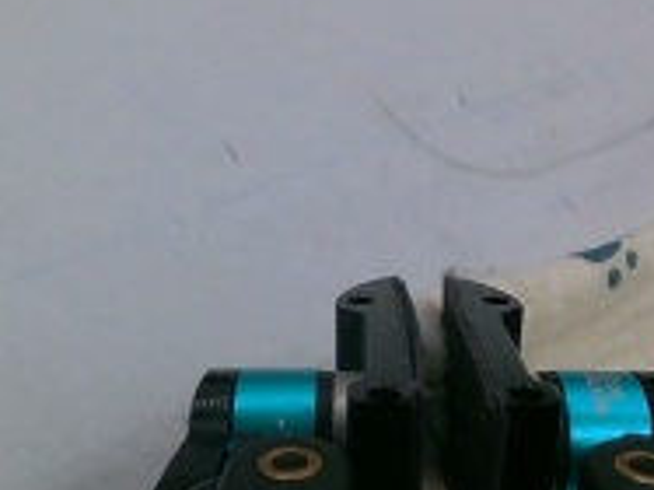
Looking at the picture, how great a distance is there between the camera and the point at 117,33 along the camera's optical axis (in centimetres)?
19.1

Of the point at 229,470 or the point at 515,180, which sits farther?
the point at 515,180

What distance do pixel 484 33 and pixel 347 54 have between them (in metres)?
0.045

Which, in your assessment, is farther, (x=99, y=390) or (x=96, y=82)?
(x=96, y=82)

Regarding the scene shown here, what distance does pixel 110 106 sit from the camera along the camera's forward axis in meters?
0.176

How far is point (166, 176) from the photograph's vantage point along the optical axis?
0.549ft

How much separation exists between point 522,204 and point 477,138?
2.2cm

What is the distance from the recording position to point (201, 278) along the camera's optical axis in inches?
6.03

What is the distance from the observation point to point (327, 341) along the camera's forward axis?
15.0 centimetres

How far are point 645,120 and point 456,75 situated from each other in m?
0.055

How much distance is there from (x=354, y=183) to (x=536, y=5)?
0.102 metres

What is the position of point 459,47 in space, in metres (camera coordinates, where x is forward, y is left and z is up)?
(0.216, -0.037, 0.055)

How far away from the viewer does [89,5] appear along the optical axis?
196mm

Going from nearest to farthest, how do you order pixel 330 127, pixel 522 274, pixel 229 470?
pixel 229 470, pixel 522 274, pixel 330 127

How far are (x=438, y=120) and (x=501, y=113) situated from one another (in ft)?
0.063

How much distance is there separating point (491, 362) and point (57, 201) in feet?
0.348

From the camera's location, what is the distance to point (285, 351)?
146 mm

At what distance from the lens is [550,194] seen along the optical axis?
18.7 centimetres

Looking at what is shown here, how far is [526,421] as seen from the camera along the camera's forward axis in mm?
76

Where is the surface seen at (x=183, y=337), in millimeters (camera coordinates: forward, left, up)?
(144, 27, -18)

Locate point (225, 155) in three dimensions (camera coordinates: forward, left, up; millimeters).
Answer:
(174, 23, 20)

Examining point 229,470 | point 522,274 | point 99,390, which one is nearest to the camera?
point 229,470

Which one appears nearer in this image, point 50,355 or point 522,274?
point 50,355
